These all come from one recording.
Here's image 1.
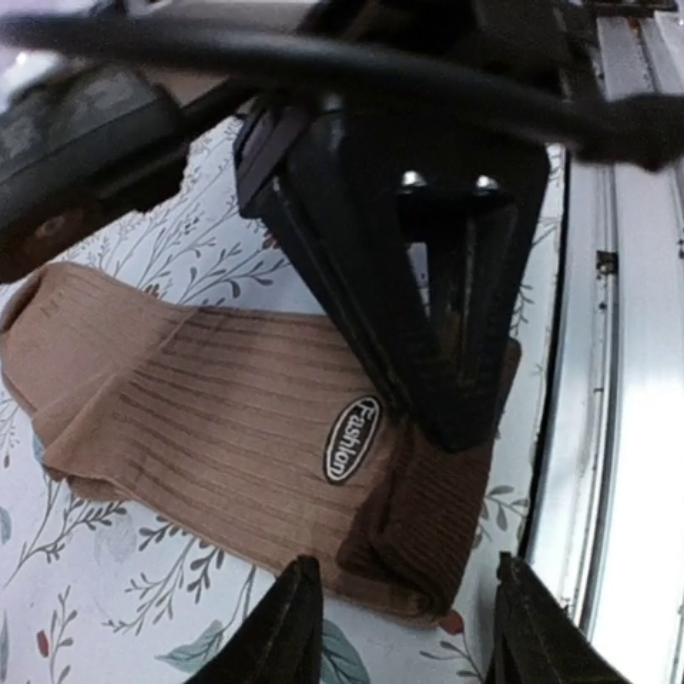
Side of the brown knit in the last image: left.
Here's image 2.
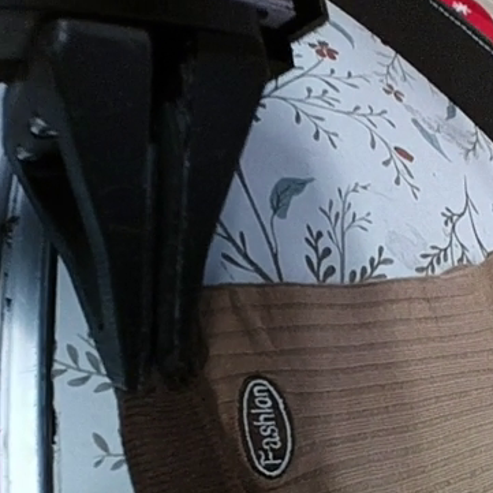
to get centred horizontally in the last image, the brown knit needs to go left.
